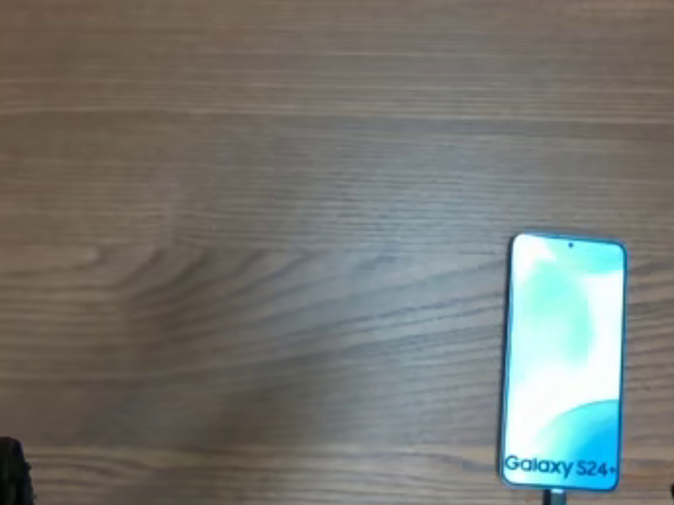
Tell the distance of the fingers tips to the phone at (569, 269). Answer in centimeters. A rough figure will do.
around 35cm
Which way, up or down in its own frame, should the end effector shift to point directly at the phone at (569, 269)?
down
